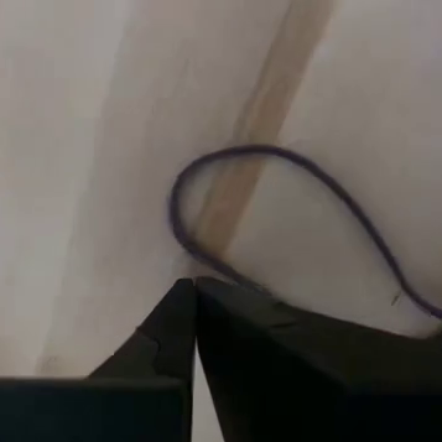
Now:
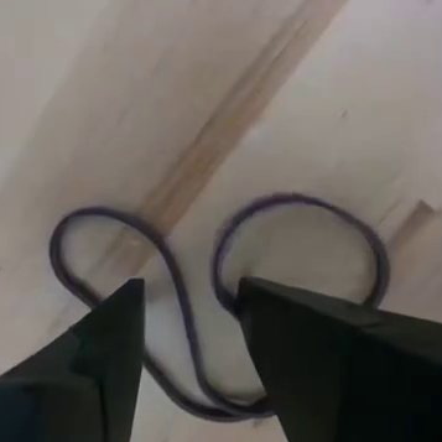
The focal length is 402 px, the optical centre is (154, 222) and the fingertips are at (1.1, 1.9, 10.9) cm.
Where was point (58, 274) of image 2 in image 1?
[179, 237]
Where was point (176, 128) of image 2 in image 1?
[239, 70]
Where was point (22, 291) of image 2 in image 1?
[136, 266]
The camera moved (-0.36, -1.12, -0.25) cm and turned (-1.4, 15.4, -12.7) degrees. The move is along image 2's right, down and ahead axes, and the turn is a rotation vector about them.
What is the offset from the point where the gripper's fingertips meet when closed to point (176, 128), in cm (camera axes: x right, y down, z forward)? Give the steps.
In image 1: (239, 70)
Lens distortion: small
Corrected for the turn = (239, 70) rotated by (1.4, -15.4, 12.7) degrees = (162, 74)
Shift in y = 74 - 128 = -54 px
Pixels from centre = 74 - 222 = -148 px
Depth = (focal length * move down - pixels from centre * move ahead) / shift = (402 * (-1.12) - (-148) * (-0.25)) / (-54) = (-450.24 - 37) / (-54) = -487.24 / (-54) = 9.0 cm
Right of the camera = (x - centre x) * depth / focal length = (176 - 154) * 9.0 / 402 = 0.5 cm
Down from the camera = (y - centre y) * depth / focal length = (128 - 222) * 9.0 / 402 = -2.1 cm
Offset = (right, down, depth) - fingertips = (0.5, -2.1, 9.0) - (1.1, 1.9, 10.9) = (-0.6, -4.0, -1.9) cm
Is that point where the fingertips would close? no
